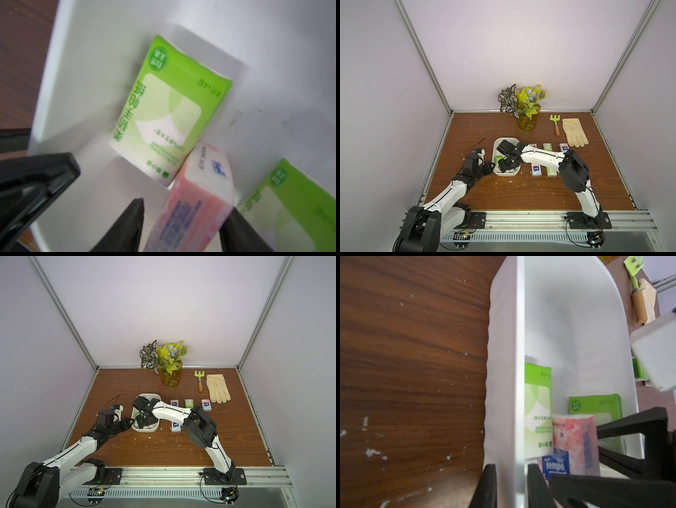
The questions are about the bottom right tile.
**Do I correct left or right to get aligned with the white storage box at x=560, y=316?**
right

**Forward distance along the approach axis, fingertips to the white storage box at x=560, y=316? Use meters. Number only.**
0.170

